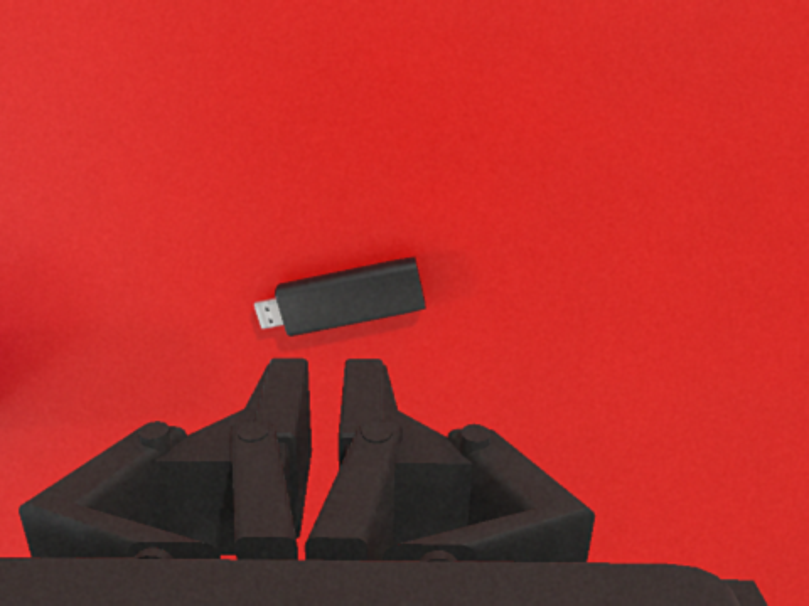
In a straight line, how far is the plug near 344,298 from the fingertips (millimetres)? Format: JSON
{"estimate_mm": 62}
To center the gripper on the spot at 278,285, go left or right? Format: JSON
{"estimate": "left"}
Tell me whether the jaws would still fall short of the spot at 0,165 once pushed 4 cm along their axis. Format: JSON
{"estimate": true}
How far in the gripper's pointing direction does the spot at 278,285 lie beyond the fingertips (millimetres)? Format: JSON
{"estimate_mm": 65}
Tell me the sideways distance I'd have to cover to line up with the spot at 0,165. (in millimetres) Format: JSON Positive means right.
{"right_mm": -90}
